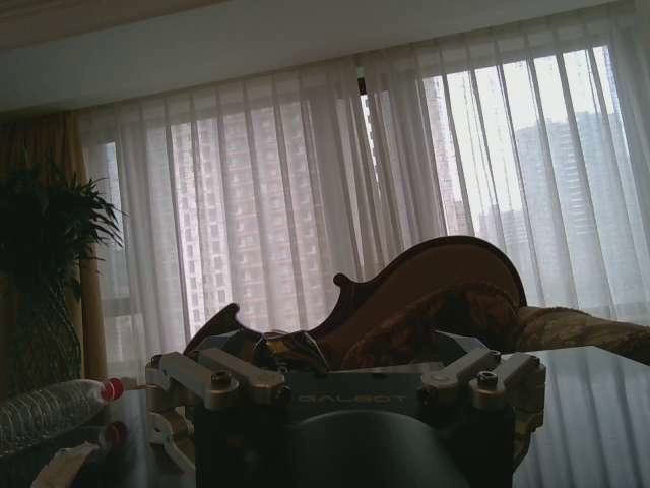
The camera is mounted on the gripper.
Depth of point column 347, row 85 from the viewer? About 8.4ft.
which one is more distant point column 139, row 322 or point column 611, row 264 Point column 139, row 322.
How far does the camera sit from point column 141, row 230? About 8.7ft.
